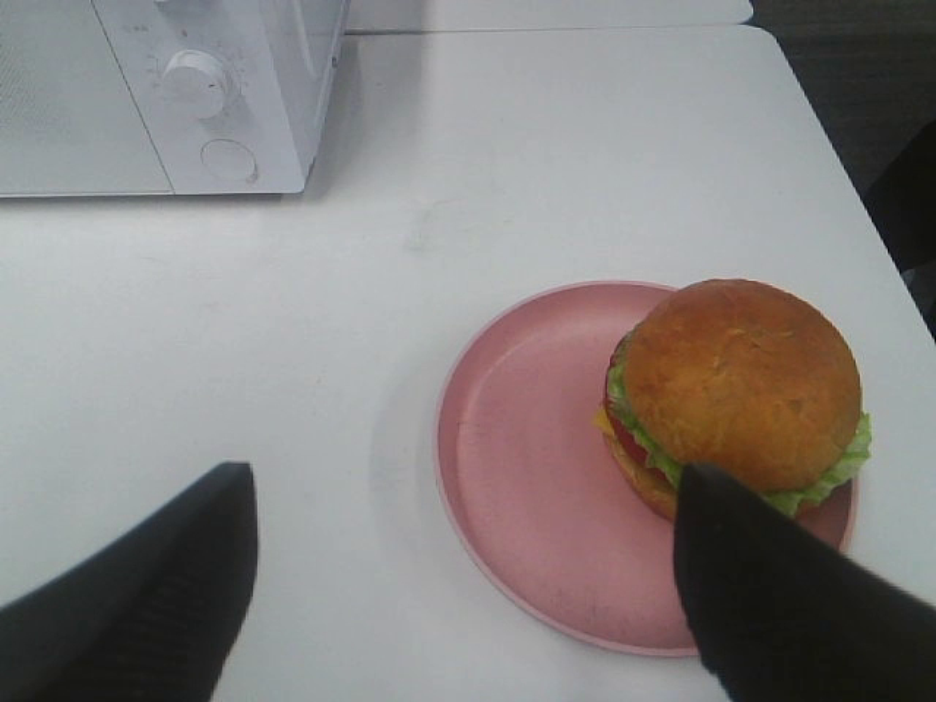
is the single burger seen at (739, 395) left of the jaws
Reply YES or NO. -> NO.
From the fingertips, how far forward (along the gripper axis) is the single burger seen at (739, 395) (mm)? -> 161 millimetres.
